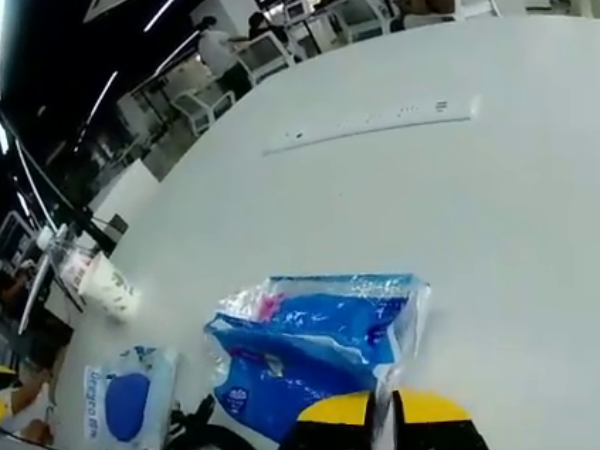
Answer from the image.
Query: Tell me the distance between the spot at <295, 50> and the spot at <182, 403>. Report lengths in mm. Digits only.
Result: 3150
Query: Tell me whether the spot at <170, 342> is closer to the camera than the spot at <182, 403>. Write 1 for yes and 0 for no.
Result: 0
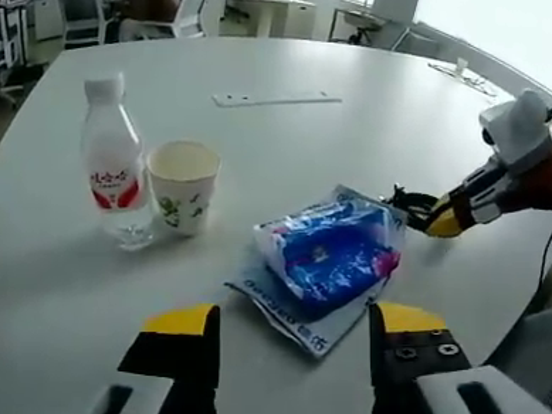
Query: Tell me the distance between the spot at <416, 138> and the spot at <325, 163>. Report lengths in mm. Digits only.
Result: 265
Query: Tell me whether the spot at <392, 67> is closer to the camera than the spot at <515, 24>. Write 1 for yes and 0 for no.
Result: 1
